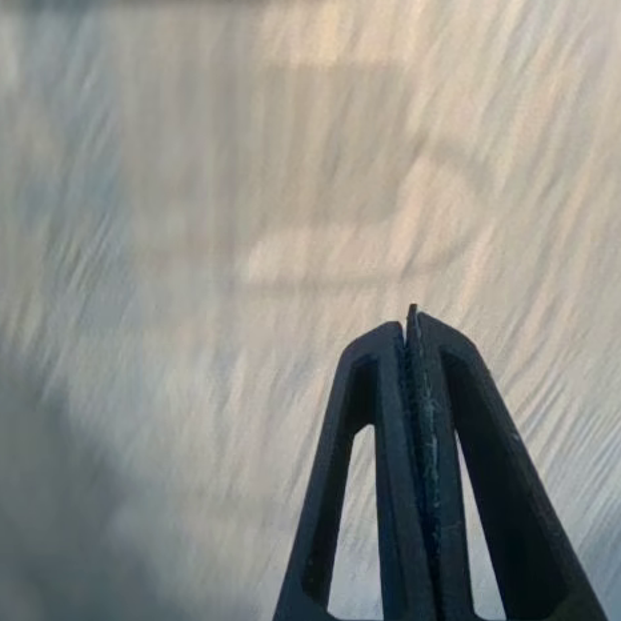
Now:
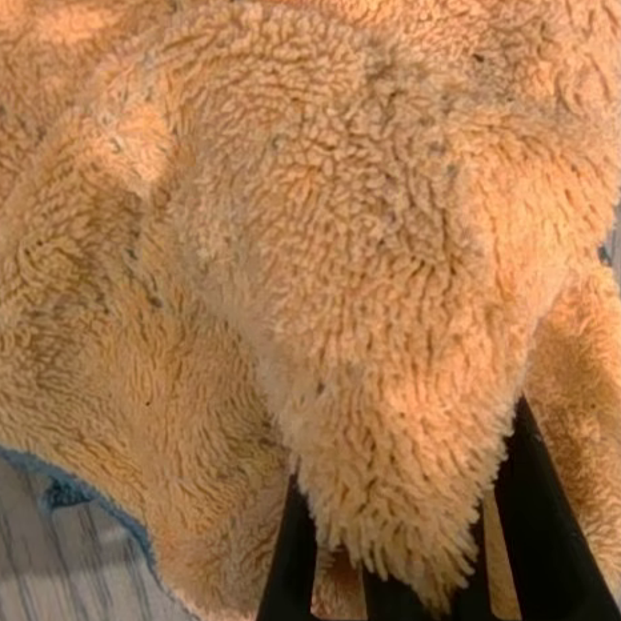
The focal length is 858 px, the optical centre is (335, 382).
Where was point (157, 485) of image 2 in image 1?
out of view
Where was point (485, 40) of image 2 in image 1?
out of view
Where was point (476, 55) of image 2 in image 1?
out of view
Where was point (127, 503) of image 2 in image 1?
out of view
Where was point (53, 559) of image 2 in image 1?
out of view
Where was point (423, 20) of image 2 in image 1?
out of view
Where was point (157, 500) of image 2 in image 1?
out of view
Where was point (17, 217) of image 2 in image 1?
out of view
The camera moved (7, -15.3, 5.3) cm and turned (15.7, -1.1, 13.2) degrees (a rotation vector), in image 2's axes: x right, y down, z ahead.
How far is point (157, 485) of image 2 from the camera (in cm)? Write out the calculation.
In image 1: out of view, so can't triangulate
Depth by eye ≈ 13.5 cm
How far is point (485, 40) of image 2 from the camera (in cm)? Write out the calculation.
In image 1: out of view, so can't triangulate
Depth by eye ≈ 11.9 cm
